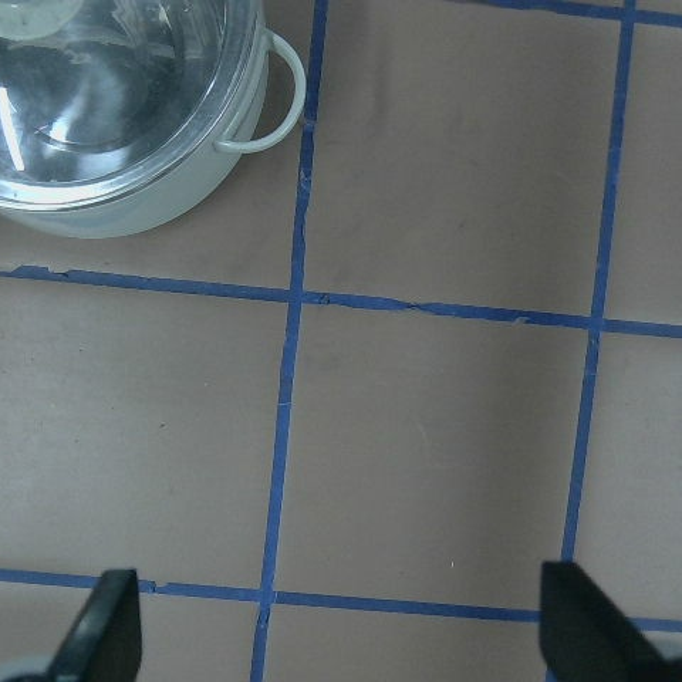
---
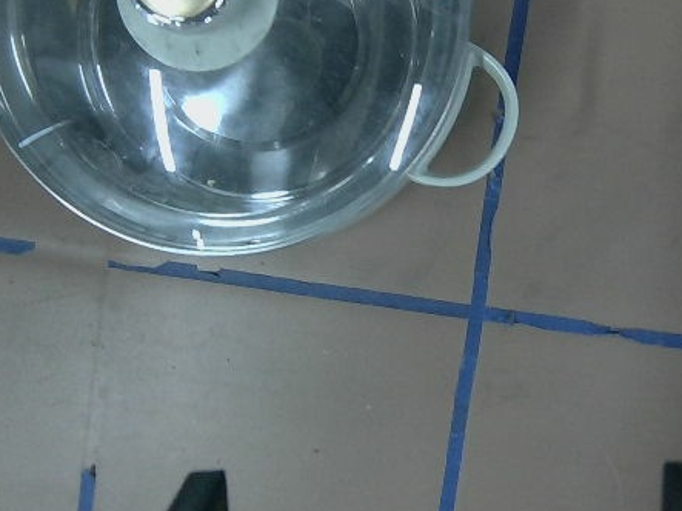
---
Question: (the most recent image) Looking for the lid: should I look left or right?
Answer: left

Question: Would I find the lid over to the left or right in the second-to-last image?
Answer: left

